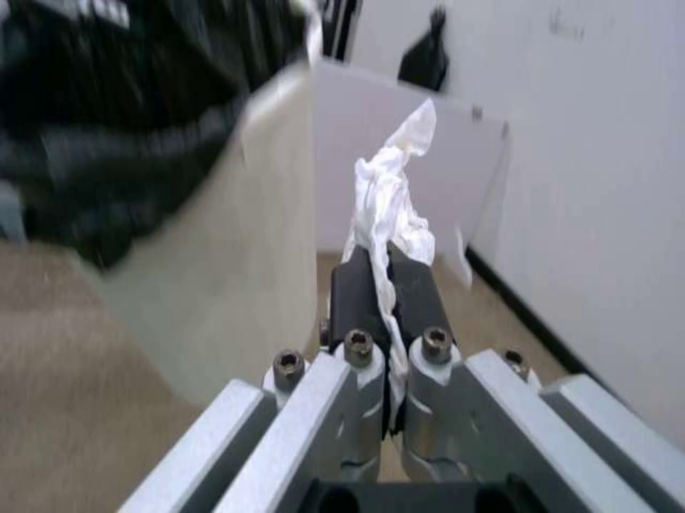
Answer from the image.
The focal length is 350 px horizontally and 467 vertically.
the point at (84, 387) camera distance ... 57.5 centimeters
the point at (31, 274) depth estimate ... 70.8 centimeters
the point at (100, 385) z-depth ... 58.6 centimeters
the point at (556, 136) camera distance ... 104.8 centimeters
